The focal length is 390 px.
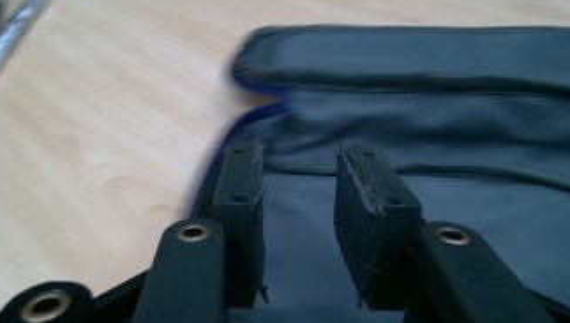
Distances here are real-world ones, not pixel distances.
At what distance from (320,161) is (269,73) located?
0.057 meters

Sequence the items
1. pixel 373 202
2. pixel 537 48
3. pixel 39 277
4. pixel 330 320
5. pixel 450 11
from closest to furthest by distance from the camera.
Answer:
pixel 373 202, pixel 330 320, pixel 39 277, pixel 537 48, pixel 450 11

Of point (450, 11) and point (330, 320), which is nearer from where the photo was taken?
point (330, 320)

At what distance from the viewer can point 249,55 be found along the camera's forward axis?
0.222m

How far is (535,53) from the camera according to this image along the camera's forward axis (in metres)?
0.203

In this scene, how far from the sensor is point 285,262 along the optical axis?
0.519 ft

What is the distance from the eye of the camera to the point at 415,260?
0.235 feet

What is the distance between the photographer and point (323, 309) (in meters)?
0.140

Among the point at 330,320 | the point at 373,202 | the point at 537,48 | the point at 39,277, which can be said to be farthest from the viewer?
the point at 537,48

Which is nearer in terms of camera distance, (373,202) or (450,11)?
(373,202)

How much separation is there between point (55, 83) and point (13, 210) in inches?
3.76

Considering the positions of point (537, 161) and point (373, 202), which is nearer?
point (373, 202)

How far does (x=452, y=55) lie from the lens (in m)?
0.204

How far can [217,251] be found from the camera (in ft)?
0.218

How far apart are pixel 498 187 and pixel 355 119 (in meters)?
0.072

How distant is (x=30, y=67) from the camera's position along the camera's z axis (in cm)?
24.9

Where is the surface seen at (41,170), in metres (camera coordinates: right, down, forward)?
(-0.128, 0.005, 0.195)

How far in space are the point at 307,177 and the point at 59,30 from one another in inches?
8.88

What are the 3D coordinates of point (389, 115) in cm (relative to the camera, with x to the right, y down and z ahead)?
(5.0, -2.2, 18.9)

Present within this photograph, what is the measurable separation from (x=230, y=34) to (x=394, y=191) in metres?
0.221

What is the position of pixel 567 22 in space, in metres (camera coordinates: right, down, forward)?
(0.196, -0.097, 0.273)

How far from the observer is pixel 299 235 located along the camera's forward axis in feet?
0.542

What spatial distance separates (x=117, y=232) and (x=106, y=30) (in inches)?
6.78
